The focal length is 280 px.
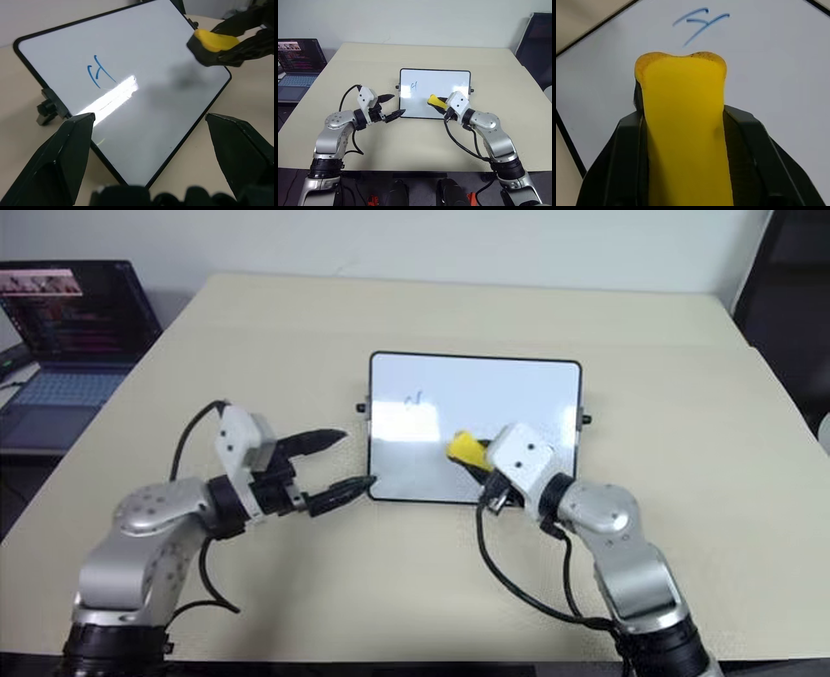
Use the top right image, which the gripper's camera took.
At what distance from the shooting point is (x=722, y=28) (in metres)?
0.210

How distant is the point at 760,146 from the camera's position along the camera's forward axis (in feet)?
0.245

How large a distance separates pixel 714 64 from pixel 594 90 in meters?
0.129

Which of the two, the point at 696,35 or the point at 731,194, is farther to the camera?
the point at 696,35

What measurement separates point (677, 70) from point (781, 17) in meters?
0.137

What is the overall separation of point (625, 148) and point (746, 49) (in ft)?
0.491

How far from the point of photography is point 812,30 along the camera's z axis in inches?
7.93

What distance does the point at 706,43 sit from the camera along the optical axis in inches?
8.15

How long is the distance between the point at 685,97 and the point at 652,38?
12.9 cm

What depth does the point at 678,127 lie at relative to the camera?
9.3 centimetres

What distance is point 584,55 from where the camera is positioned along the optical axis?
0.702 ft

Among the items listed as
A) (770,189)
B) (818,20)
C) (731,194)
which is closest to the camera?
(770,189)

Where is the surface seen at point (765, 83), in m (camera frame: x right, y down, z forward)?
(0.048, -0.013, 0.192)

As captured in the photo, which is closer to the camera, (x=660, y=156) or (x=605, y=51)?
(x=660, y=156)

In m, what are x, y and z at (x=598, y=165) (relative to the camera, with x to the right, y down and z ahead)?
(-0.024, 0.016, 0.068)

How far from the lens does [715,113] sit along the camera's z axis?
0.098m

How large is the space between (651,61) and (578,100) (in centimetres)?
12.4

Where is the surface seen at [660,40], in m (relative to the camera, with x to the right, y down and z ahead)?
(-0.025, -0.048, 0.212)

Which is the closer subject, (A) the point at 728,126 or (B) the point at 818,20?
(A) the point at 728,126

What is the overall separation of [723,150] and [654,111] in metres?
0.026

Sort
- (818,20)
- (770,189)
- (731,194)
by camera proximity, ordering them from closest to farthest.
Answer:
(770,189) < (731,194) < (818,20)

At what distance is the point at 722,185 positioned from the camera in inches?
3.61

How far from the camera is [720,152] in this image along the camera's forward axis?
0.309 feet
